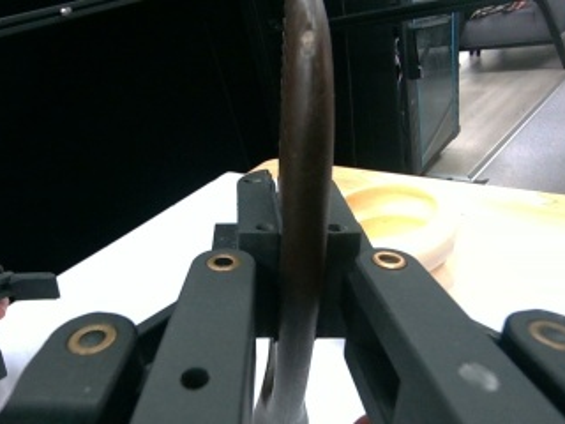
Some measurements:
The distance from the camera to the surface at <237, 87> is 143.8 centimeters.
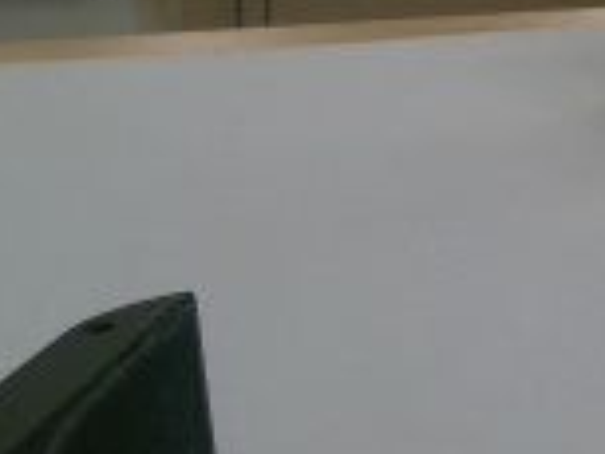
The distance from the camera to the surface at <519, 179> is 32.7 centimeters.
